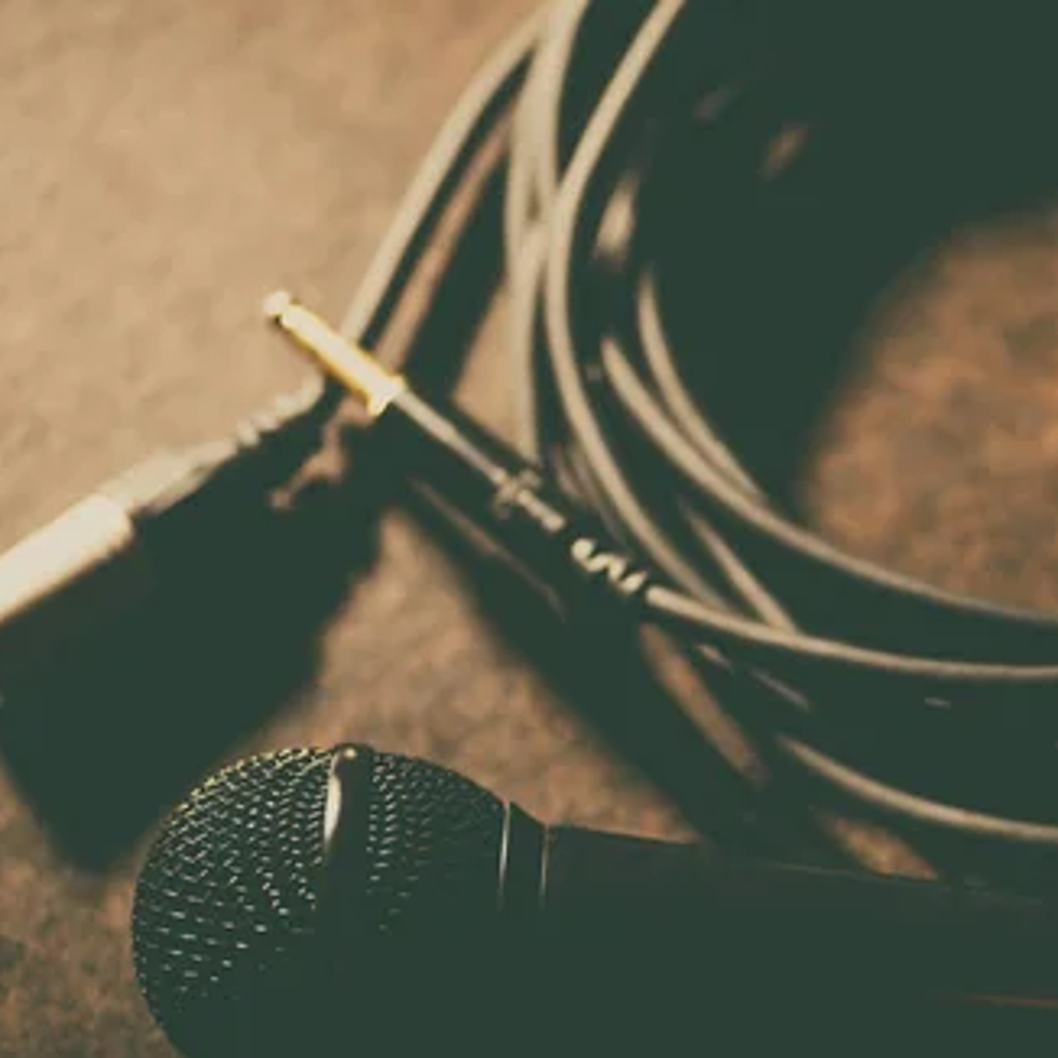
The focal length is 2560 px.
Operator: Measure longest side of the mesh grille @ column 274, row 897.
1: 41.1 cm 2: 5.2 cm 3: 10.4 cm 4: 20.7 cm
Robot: 2
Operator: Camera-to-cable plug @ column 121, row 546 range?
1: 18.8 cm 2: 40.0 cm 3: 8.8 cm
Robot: 2
